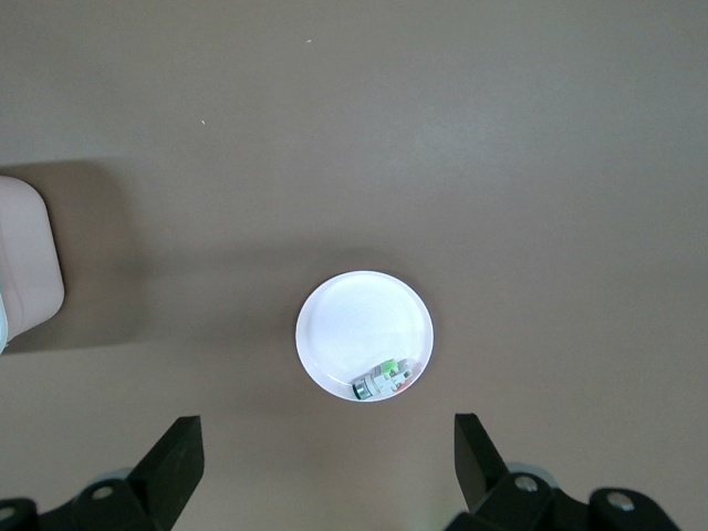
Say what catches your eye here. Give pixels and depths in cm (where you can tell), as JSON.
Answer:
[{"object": "white box", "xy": [27, 259], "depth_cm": 51.8}, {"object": "small green-and-clear component", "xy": [386, 379]}, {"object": "pink plate", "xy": [365, 334], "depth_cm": 58.8}]

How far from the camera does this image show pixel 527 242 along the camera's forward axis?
22.12 inches

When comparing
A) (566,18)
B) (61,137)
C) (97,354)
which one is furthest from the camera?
(97,354)

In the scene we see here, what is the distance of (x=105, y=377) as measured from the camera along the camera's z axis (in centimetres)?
61.6

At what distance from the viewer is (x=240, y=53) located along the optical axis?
0.530m

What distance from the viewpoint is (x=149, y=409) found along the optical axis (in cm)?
62.3

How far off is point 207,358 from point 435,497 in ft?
1.291

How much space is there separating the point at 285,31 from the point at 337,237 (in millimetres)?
262

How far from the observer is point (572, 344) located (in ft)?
1.920

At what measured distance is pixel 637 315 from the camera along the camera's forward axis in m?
0.575

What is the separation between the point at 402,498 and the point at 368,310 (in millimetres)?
298

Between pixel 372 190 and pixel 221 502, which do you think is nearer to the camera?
pixel 372 190

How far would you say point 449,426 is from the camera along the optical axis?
2.012 feet

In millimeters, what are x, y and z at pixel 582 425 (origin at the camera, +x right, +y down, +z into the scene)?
(323, 226, 607)

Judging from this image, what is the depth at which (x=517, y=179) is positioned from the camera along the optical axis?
21.55 inches

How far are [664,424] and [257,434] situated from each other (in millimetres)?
584

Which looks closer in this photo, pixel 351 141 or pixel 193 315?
pixel 351 141

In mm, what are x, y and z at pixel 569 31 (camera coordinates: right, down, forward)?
(258, -286, 514)
